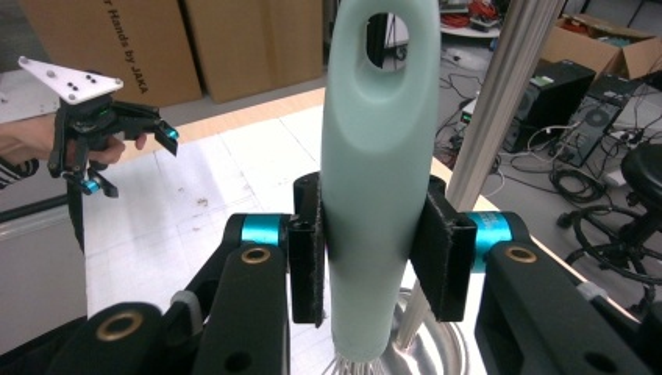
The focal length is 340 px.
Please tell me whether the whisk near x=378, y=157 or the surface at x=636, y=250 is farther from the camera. surface at x=636, y=250
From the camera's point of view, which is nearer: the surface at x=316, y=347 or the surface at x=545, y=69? surface at x=316, y=347
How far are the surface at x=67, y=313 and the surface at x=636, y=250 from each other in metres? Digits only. 1.88
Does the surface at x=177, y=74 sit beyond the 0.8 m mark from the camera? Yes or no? yes
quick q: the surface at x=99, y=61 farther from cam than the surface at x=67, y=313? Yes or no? yes
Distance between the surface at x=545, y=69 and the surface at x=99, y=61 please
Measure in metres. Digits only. 2.17
